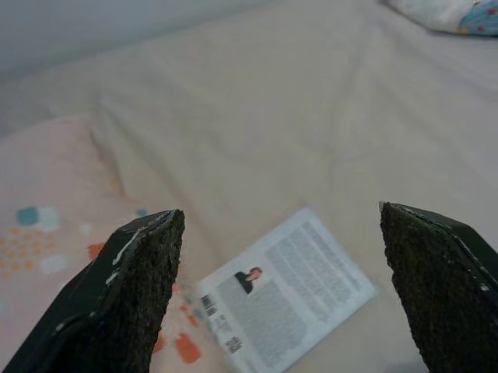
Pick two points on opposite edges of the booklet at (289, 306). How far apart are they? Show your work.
Real size ≈ 13.9 cm
Edge pixels: (243, 252), (319, 342)
Apparent size = √((319 - 243)² + (342 - 252)²) = 118 px
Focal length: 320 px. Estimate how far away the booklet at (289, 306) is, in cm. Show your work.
Distance = focal length × real size / apparent size = 320 × 13.9 / 118 = 37.7 cm
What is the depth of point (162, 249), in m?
0.089
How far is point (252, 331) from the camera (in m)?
0.383
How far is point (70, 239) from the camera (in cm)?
33.2
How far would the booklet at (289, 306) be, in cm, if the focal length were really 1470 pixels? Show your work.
Distance = focal length × real size / apparent size = 1470 × 13.9 / 118 = 173.2 cm
